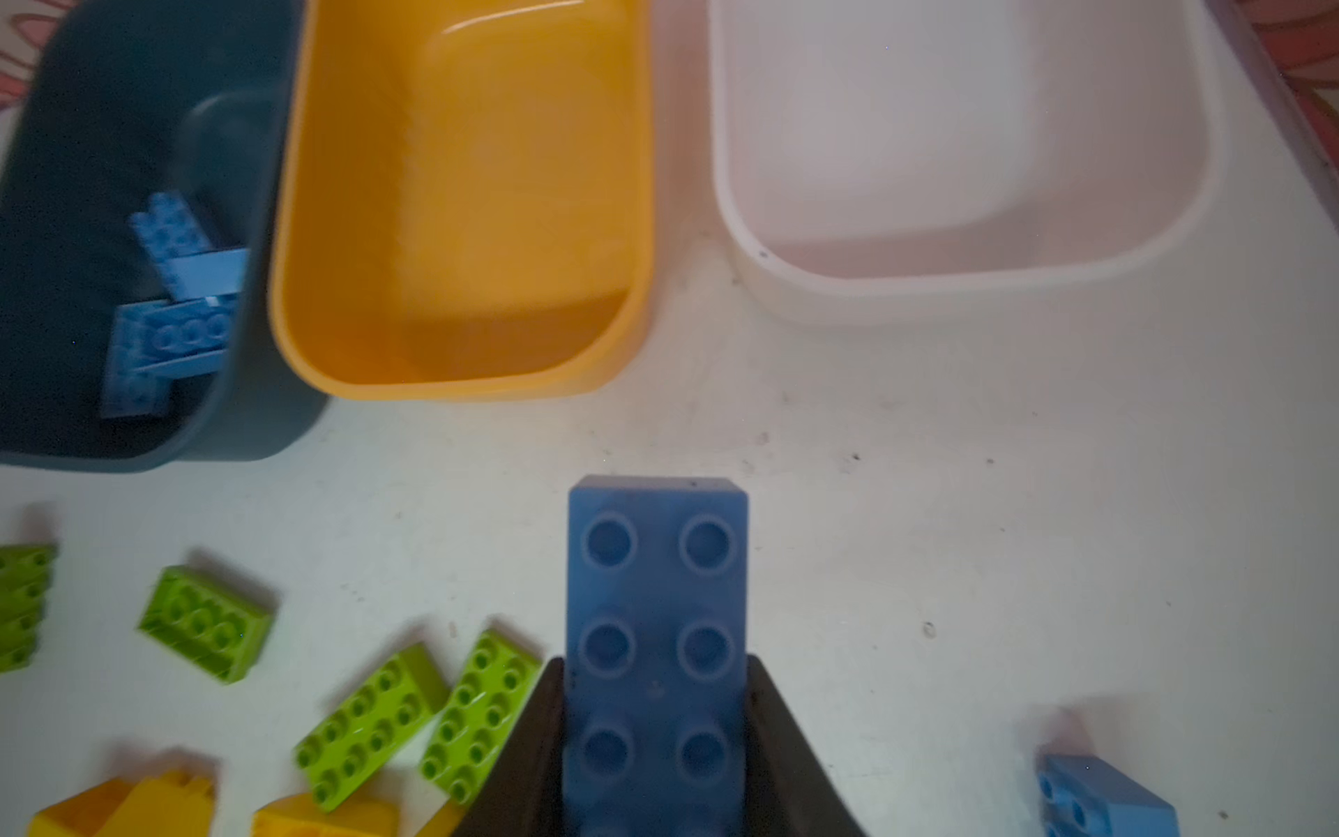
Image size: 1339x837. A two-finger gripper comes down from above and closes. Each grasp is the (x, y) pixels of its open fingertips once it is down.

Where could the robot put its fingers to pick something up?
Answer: [[195, 672], [240, 566]]

